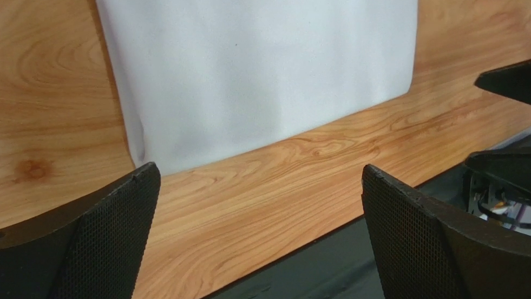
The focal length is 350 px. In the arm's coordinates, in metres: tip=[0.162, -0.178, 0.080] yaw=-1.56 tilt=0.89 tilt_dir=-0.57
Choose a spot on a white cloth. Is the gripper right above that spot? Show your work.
White cloth: at (260, 17)
Spot straight below the gripper: (196, 141)
Offset right in the picture ≈ 0.045 m
Offset up in the picture ≈ 0.073 m
Picture right, in the arm's axes = (cos(yaw), sin(yaw)) = (cos(-1.56), sin(-1.56)) = (0.011, -1.000)
Picture up, in the arm's axes = (-sin(yaw), cos(yaw)) = (1.000, 0.011)
Move = offset right × picture right + offset up × picture up = 0.045 × (0.011, -1.000) + 0.073 × (1.000, 0.011) = (0.073, -0.044) m
Goal = tip + move = (0.162, -0.178) + (0.073, -0.044) = (0.235, -0.222) m
Distance to move = √(0.073² + (-0.044)²) = 0.085 m
Lined up (within 0.02 m)? 0.085 ≥ 0.02, so no
